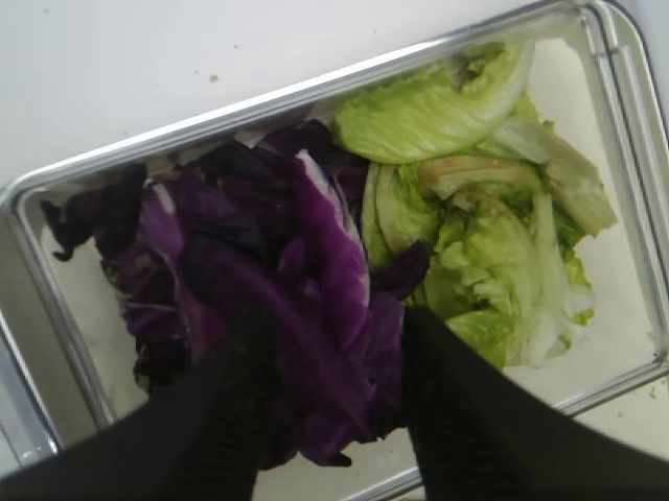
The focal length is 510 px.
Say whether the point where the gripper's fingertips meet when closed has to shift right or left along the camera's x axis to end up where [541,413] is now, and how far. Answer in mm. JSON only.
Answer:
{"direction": "right", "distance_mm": 28}

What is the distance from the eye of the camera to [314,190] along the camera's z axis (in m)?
0.180

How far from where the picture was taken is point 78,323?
0.194 m

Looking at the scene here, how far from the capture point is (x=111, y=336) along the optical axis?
19.7 cm

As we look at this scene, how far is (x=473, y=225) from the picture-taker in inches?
7.42

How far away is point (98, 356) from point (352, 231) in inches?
4.27

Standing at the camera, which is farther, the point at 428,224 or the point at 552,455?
the point at 428,224

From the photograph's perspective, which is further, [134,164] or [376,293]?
[376,293]

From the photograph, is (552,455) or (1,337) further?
(1,337)

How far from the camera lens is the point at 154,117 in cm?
19.4

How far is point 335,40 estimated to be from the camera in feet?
0.664

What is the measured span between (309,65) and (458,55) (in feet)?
0.186

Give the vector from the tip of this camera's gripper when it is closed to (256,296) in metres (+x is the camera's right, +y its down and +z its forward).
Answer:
(-0.027, -0.004, 0.050)

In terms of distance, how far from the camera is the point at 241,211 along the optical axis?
17.8 cm

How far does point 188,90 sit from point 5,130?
66 mm

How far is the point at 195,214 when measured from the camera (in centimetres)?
17.2

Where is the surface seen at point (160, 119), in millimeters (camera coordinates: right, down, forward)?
(-66, -41, 195)

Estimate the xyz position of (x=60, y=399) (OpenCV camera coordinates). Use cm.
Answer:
(-10.5, 6.6, 19.6)

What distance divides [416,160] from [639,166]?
107mm

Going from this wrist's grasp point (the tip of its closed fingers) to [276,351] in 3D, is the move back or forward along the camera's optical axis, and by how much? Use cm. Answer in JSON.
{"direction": "forward", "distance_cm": 5.3}

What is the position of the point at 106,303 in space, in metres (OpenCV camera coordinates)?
(-0.087, 0.029, 0.195)

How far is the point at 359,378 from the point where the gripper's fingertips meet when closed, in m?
0.064

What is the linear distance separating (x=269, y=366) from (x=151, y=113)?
123 millimetres

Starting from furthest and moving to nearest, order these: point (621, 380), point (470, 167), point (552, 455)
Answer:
point (621, 380)
point (470, 167)
point (552, 455)

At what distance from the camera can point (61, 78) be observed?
7.36 inches

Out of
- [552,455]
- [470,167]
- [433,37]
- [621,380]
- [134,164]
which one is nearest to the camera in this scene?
[552,455]

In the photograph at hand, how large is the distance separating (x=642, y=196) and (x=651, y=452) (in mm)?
125
